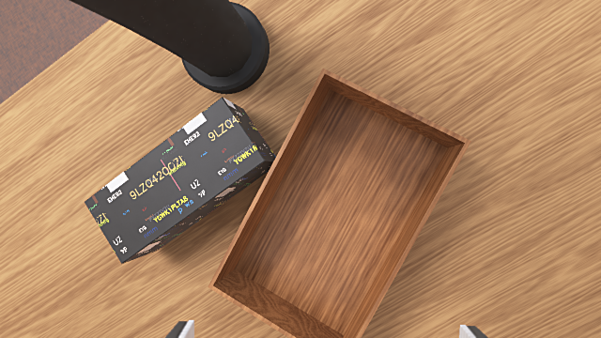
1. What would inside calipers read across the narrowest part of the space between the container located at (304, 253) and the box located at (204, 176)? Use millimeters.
7
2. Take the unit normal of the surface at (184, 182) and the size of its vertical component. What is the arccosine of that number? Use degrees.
0
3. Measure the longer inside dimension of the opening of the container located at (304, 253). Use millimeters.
207
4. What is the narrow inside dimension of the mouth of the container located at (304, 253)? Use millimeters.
126
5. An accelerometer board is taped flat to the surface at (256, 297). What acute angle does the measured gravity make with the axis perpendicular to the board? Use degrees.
90
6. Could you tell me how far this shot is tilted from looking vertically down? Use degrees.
9
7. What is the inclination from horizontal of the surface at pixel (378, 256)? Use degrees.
1
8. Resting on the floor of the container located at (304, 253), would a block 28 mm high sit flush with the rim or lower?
yes
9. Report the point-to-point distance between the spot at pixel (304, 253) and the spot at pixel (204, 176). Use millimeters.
126
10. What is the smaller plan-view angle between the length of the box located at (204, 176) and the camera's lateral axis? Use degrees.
35
